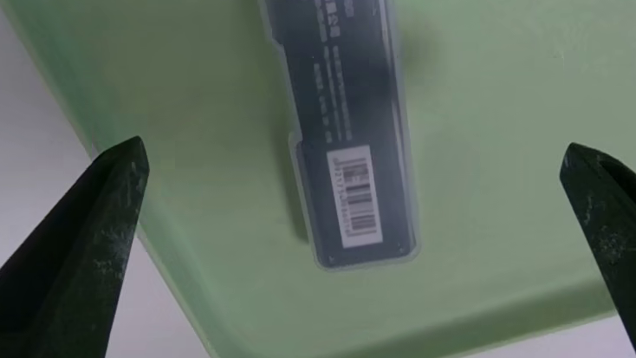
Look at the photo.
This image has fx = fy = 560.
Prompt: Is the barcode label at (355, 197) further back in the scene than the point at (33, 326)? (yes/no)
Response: Yes

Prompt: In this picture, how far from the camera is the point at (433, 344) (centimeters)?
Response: 21.4

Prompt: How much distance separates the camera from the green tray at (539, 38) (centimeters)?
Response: 16.7

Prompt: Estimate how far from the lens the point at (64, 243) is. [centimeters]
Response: 8.9

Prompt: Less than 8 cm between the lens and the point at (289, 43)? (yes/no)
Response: No

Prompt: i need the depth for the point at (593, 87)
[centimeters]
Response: 17.3

